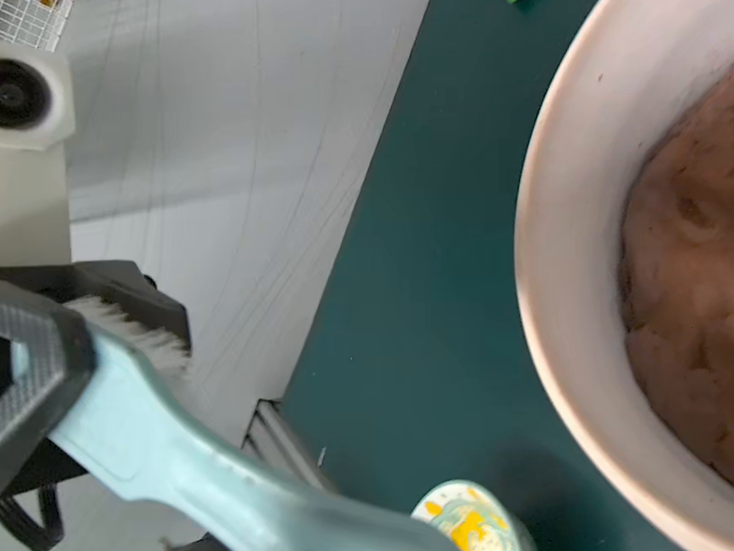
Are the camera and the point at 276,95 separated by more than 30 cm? Yes
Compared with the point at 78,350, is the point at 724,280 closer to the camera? No
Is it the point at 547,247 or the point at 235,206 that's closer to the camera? The point at 547,247
